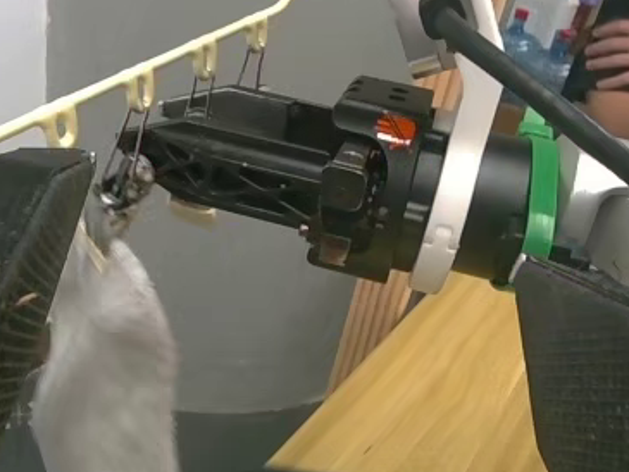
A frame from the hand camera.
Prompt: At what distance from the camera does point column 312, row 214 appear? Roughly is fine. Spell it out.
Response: Twenty centimetres.

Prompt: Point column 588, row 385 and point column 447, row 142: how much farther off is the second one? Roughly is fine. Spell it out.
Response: Eleven centimetres.

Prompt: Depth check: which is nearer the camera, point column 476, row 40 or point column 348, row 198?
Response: Point column 476, row 40.

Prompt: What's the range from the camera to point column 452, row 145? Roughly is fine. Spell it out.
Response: Twenty centimetres.

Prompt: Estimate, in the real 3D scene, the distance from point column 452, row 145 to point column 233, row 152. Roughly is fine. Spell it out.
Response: Six centimetres.

